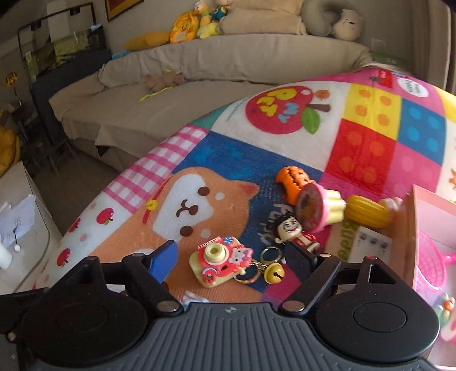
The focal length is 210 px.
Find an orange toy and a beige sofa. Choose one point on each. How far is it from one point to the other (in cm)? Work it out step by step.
Orange toy: pixel (295, 179), depth ≈ 25.6 cm
Beige sofa: pixel (199, 74), depth ≈ 114.3 cm
Offset across the image ≈ 75.3 cm
Depth offset = 114.3 - 25.6 = 88.7 cm
Straight-line distance = √(offset across the image² + depth offset²) = √(75.3² + 88.7²) = 116.4 cm
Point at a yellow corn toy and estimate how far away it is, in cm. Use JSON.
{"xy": [368, 214], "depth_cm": 21.4}
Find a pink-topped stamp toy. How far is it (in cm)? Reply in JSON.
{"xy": [316, 209], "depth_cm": 21.0}
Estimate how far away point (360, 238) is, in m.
0.20
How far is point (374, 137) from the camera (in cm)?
26.6
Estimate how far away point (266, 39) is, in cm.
83.8
